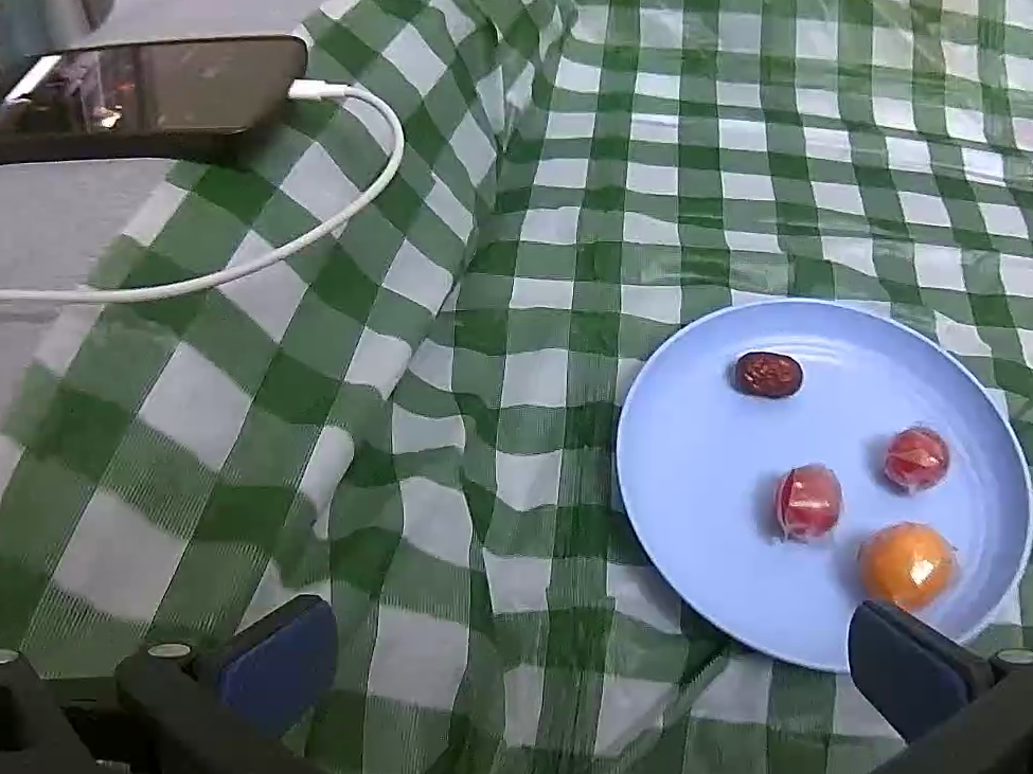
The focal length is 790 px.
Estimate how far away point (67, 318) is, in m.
0.20
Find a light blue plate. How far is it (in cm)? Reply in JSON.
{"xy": [701, 449], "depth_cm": 36.0}
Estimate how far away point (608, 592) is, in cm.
31.0
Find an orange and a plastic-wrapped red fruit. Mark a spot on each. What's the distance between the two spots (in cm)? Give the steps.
Orange: at (907, 564), depth ≈ 29.7 cm
Plastic-wrapped red fruit: at (807, 498), depth ≈ 32.2 cm
Offset in the image plane ≈ 4.5 cm
Depth offset = 32.2 − 29.7 = 2.5 cm
Straight-line distance = √(offset in the image plane² + depth offset²) = √(4.5² + 2.5²) = 5.1 cm
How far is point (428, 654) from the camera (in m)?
0.25
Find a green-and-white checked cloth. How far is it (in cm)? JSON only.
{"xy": [854, 5], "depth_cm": 52.7}
